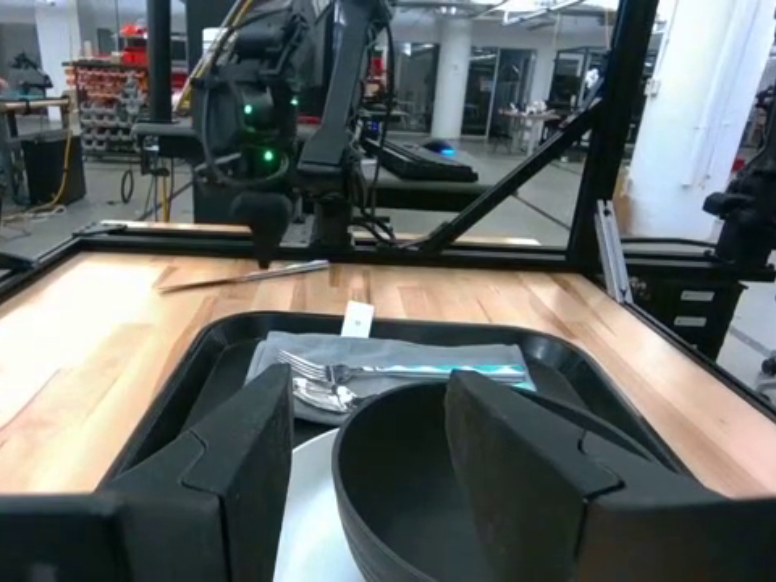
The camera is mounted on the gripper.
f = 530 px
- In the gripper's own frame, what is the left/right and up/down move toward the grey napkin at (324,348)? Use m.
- 0.011 m to the left and 0.156 m down
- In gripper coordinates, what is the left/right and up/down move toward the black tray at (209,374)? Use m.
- 0.115 m to the left and 0.174 m down
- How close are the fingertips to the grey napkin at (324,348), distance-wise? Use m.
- Around 0.378 m
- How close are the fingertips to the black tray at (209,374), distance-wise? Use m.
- Around 0.388 m
